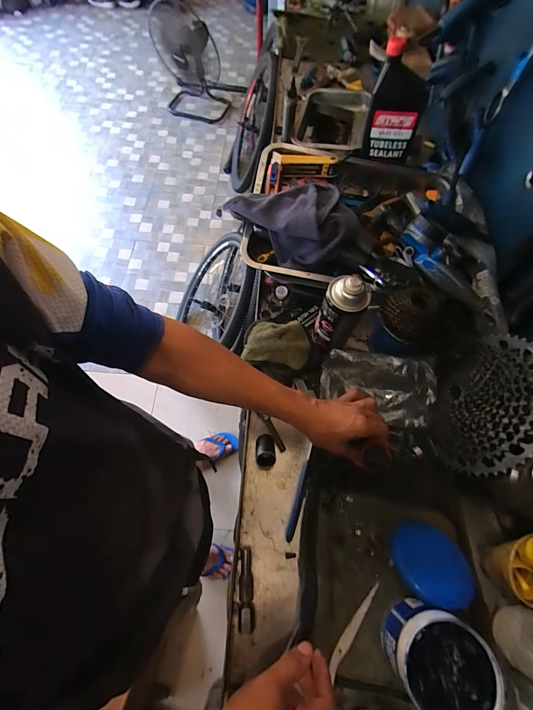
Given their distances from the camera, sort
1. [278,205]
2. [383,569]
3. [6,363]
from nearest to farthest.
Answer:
[6,363], [383,569], [278,205]

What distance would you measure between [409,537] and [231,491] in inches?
36.46

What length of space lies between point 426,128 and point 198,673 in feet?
5.767

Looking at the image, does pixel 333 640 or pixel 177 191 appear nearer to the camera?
pixel 333 640

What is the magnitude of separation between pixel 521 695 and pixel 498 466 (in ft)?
0.912

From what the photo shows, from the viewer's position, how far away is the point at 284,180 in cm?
65.8

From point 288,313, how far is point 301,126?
0.707 metres

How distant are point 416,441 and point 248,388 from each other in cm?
30.3

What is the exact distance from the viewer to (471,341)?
0.528 m

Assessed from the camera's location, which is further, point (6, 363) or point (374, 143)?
point (374, 143)

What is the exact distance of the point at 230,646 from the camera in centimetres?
42.5

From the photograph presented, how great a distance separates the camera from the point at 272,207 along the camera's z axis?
572mm

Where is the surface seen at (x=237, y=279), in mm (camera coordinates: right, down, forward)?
(-124, -318, 1342)

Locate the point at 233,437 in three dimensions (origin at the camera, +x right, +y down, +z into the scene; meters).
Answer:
(-0.140, 0.348, 1.347)

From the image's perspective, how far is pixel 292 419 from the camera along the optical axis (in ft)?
1.464

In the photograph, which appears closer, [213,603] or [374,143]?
[374,143]

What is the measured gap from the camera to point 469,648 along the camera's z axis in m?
0.383

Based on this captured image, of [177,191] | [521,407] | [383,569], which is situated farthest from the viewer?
[177,191]

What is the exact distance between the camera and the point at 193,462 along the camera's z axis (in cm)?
49.0

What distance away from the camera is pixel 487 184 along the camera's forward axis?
587mm

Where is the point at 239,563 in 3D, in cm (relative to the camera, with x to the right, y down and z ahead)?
(-3.9, 29.8, 45.5)

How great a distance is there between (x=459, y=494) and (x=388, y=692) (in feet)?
0.900

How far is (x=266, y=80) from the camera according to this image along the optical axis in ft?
6.133
